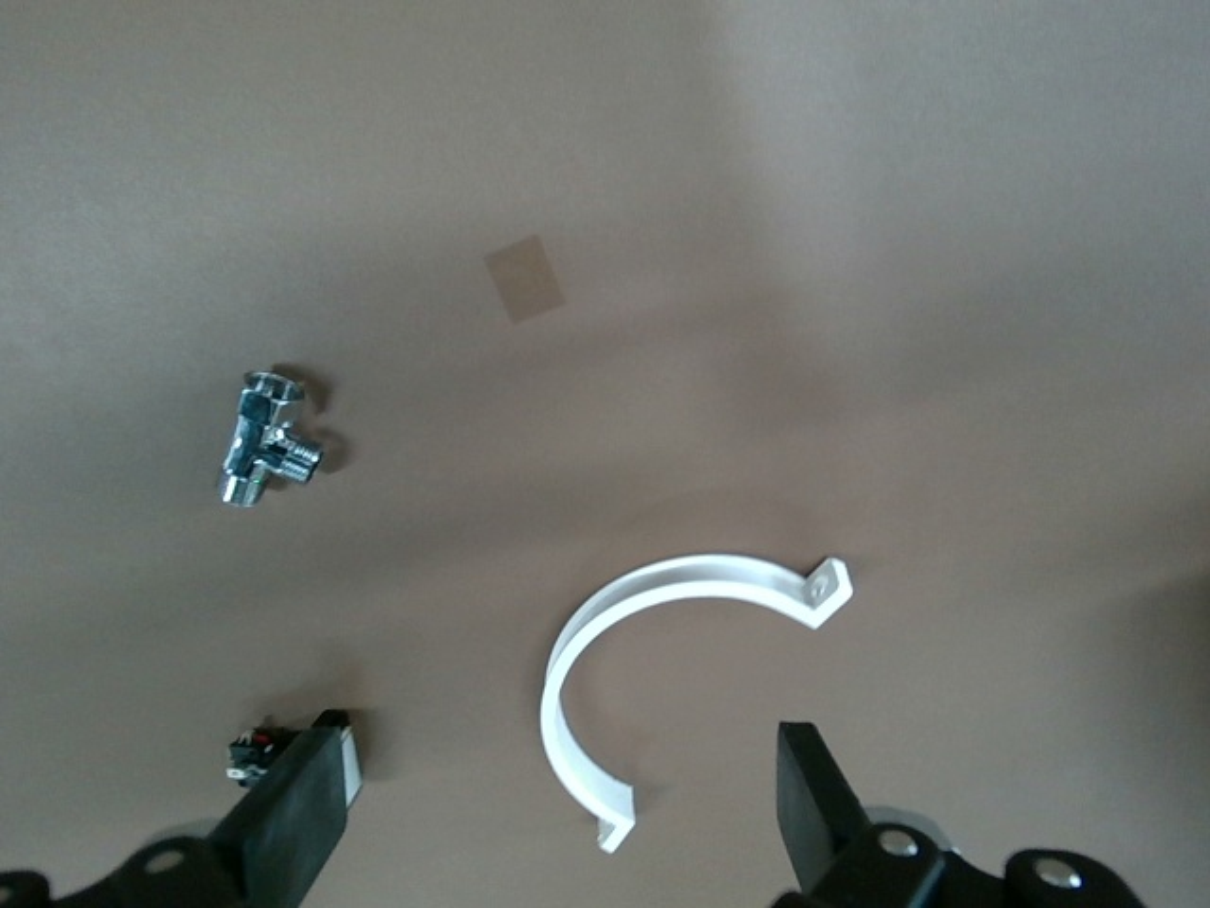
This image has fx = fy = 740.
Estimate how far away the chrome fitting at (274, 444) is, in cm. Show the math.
Actual size ~ 3.6 cm
Edges: (234, 434), (322, 456)
Size in pixels = sqrt((322 - 234)**2 + (456 - 434)**2) = 91 px
Depth = focal length * actual size / size in pixels = 740 * 3.6 / 91 = 29.3 cm
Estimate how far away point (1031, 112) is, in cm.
27.4
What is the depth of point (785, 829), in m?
0.145
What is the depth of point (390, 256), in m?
0.294
